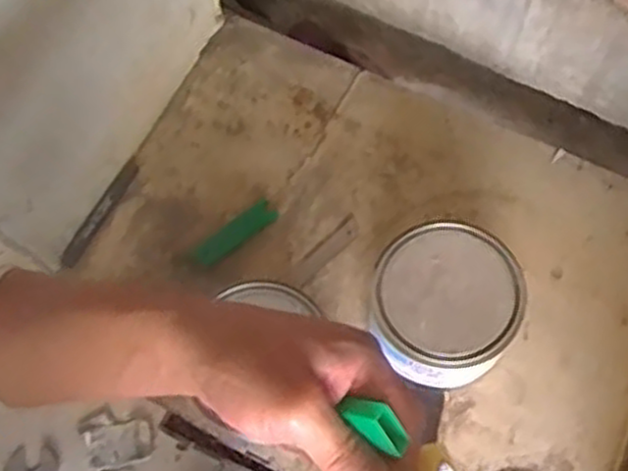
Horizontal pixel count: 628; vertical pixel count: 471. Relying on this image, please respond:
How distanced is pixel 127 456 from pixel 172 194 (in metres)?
0.736

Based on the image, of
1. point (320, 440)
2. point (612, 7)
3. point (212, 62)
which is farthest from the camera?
point (212, 62)

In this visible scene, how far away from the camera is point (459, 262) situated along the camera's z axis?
688 millimetres

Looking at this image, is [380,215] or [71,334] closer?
[71,334]

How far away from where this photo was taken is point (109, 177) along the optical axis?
2.575 feet

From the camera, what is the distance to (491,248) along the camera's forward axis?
2.248 ft

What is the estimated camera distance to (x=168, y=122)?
2.776ft

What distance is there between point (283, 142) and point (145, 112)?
149mm

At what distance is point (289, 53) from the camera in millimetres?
879

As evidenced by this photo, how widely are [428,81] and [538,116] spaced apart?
143 mm

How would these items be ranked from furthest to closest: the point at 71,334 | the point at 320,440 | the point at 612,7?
1. the point at 612,7
2. the point at 71,334
3. the point at 320,440

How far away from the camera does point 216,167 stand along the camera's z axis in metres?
0.827

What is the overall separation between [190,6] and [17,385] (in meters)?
0.524

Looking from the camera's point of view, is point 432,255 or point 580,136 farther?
point 580,136

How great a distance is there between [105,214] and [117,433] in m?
0.704

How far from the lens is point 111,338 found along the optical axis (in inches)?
14.44

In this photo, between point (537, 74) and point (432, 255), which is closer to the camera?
point (432, 255)

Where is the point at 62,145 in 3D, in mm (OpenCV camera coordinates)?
(-227, -81, 695)

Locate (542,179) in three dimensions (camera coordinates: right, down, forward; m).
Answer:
(0.238, -0.059, 0.812)

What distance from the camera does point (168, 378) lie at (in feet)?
1.182

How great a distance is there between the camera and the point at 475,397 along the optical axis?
0.731 meters

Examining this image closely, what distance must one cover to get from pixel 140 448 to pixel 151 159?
0.726m

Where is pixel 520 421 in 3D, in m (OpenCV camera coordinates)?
(0.192, 0.173, 0.722)
